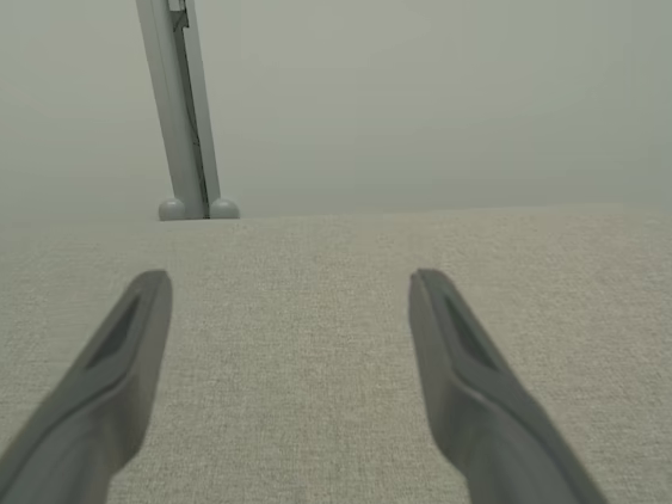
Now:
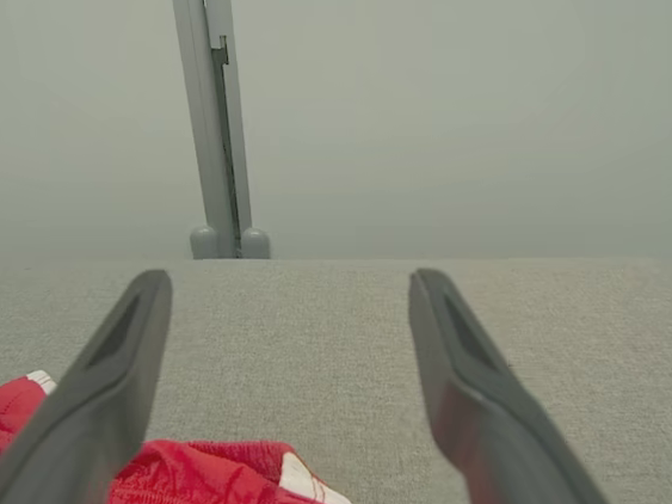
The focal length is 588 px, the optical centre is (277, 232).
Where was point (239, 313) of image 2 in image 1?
[199, 265]
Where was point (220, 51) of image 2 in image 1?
[179, 15]
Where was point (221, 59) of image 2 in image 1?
[181, 22]
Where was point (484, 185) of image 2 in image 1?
[453, 146]
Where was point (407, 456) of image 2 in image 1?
[371, 389]
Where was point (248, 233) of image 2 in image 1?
[218, 203]
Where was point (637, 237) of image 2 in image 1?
[608, 193]
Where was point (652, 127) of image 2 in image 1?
[618, 80]
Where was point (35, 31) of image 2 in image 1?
out of view
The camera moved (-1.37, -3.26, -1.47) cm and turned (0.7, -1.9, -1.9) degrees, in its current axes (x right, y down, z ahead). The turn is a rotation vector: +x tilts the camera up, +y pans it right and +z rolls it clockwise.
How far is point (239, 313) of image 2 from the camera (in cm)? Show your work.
Match in image 1: (199, 265)
Lens distortion: small
With the camera's turn undone = (199, 265) rotated by (-0.7, 1.9, 1.9) degrees = (218, 270)
Disparity in y = 270 - 313 = -43 px
Pixels from centre = 270 - 232 = 38 px
Depth = (focal length · move down - pixels from centre · move ahead) / disparity = (588 · (-3.26) - 38 · (-1.47)) / (-43) = (-1916.88 - (-55.86)) / (-43) = -1861.02 / (-43) = 43.3 cm
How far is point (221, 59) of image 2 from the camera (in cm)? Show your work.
Match in image 1: (181, 22)
Lens distortion: small
With the camera's turn undone = (181, 22) rotated by (-0.7, 1.9, 1.9) degrees = (208, 28)
Disparity in y = 28 - 59 = -31 px
Pixels from centre = 28 - 232 = -204 px
Depth = (focal length · move down - pixels from centre · move ahead) / disparity = (588 · (-3.26) - (-204) · (-1.47)) / (-31) = (-1916.88 - 299.88) / (-31) = -2216.76 / (-31) = 71.5 cm
